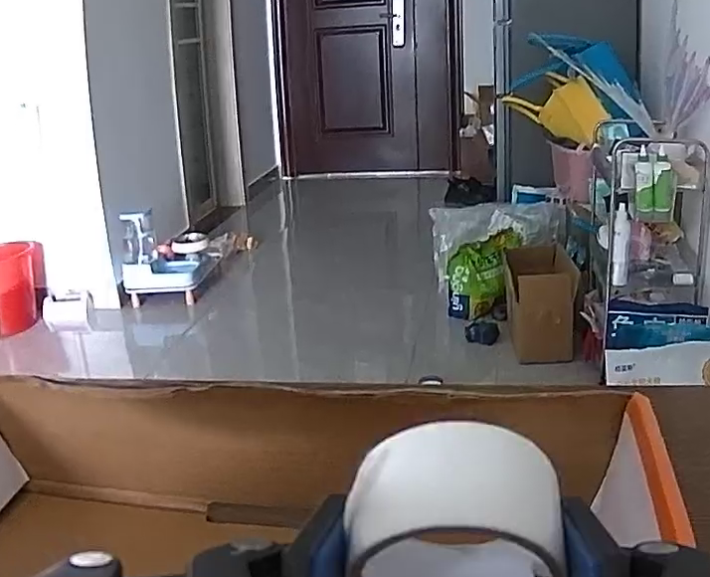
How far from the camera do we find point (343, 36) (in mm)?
4444

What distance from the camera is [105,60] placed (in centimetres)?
264.1

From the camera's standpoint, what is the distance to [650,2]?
7.659 feet

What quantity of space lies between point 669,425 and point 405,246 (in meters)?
2.980

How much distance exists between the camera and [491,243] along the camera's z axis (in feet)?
8.086

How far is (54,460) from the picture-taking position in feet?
1.152

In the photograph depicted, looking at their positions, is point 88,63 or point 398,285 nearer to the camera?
point 88,63

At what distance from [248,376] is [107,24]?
58.39 inches

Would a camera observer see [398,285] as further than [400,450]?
Yes

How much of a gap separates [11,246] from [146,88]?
0.866m

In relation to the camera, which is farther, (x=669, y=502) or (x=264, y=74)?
(x=264, y=74)

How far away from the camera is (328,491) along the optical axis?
32.2cm

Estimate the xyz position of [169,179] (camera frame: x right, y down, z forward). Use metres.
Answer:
(-0.852, -0.499, 3.296)

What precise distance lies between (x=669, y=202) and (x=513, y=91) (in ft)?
3.834

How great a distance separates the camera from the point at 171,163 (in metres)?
3.332

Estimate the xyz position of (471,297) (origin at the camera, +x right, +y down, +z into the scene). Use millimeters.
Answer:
(377, 30, 2386)

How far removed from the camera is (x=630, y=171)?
1693mm
